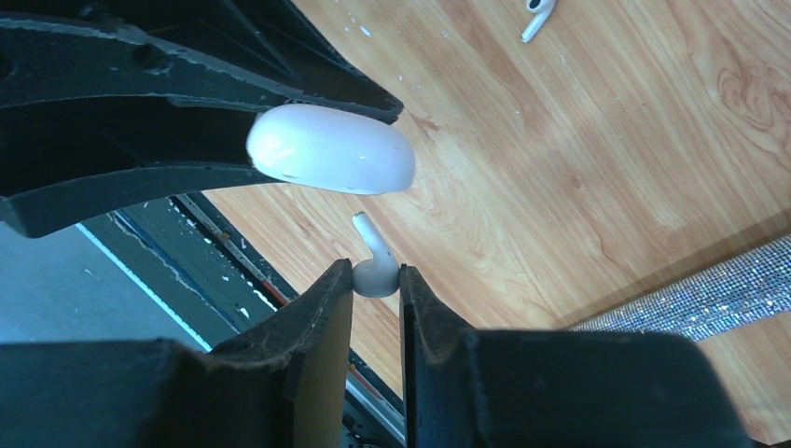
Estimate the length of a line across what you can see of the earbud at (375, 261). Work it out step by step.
True span ≈ 2.5 cm
Edge pixels: (375, 227), (376, 297)
Span in the image = √((376 − 375)² + (297 − 227)²) = 70 px
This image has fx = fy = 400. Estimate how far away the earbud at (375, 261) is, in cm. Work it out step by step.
Distance = focal length × true span ÷ span in the image = 400 × 2.5 ÷ 70 = 14.3 cm
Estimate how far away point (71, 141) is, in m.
0.127
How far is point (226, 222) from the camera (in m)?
0.401
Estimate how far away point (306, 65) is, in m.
0.140
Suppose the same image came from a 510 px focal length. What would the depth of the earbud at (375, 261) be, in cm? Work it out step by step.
Distance = focal length × true span ÷ span in the image = 510 × 2.5 ÷ 70 = 18.2 cm
